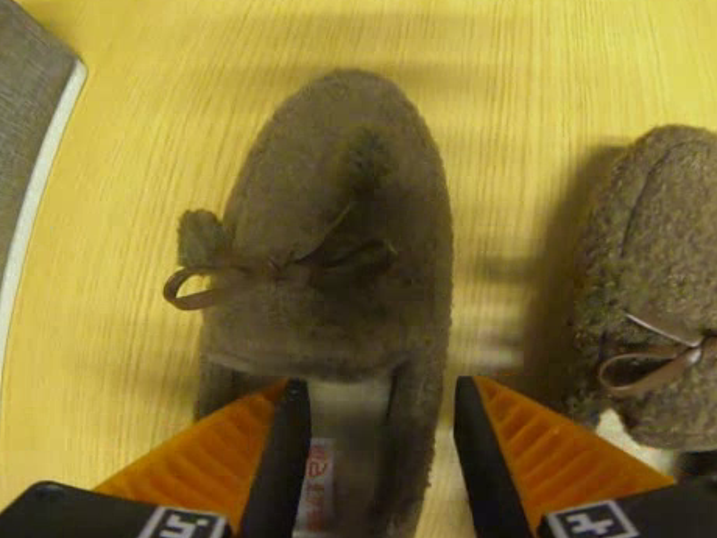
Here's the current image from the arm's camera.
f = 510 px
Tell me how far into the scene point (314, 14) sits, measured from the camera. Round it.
25 cm
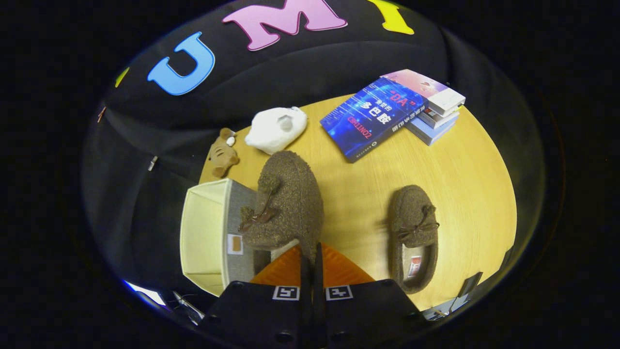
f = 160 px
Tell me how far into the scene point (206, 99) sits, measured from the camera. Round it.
50 cm
